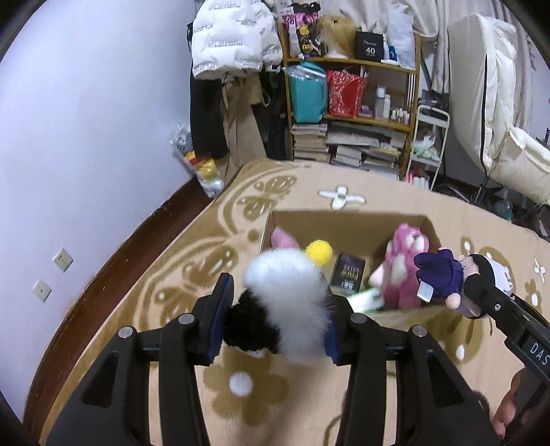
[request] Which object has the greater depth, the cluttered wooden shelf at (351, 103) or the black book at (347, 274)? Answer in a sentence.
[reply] Of the cluttered wooden shelf at (351, 103) and the black book at (347, 274), the camera is farther from the cluttered wooden shelf.
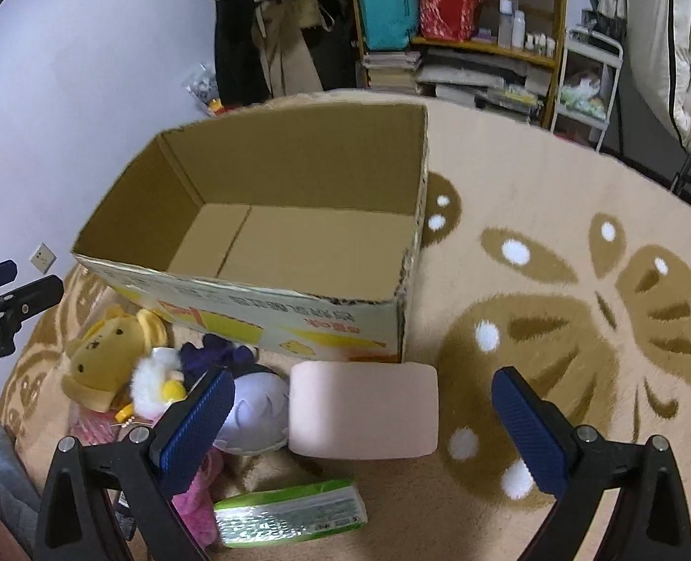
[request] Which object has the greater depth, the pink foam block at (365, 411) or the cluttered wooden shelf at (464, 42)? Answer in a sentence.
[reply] Of the pink foam block at (365, 411) and the cluttered wooden shelf at (464, 42), the camera is farther from the cluttered wooden shelf.
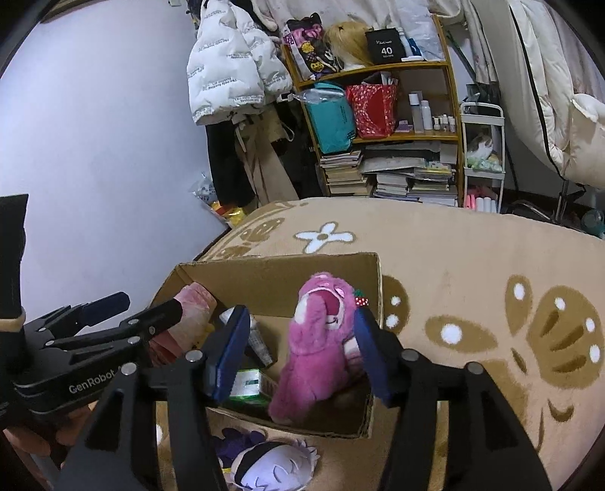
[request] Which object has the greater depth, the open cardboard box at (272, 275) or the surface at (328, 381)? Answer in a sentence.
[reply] Of the open cardboard box at (272, 275) and the surface at (328, 381), the camera is farther from the open cardboard box at (272, 275).
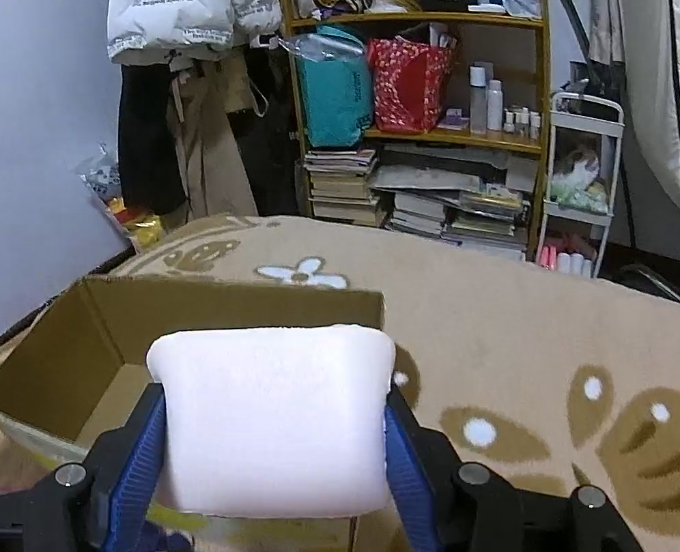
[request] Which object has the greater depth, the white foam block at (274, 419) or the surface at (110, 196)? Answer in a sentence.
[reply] Of the white foam block at (274, 419) and the surface at (110, 196), the camera is farther from the surface at (110, 196).
